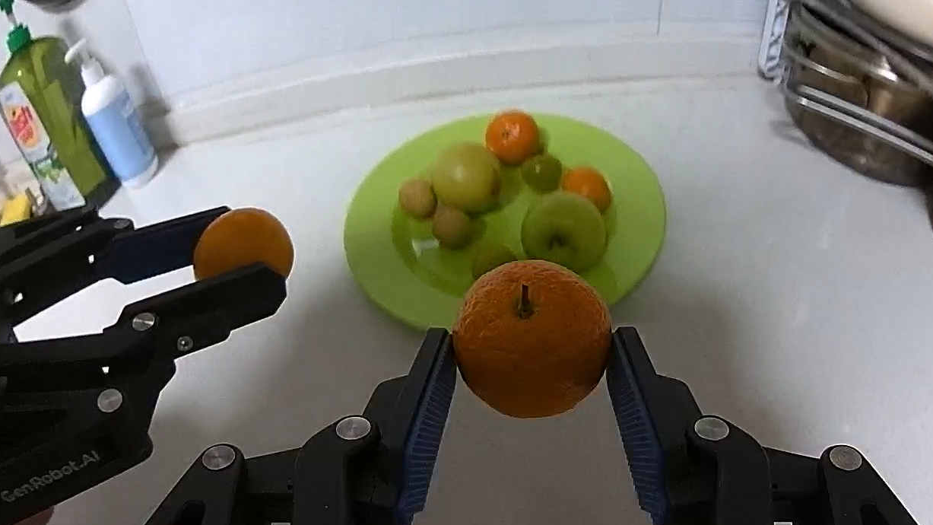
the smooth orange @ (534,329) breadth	3.8 cm
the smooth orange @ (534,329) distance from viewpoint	10.2 cm
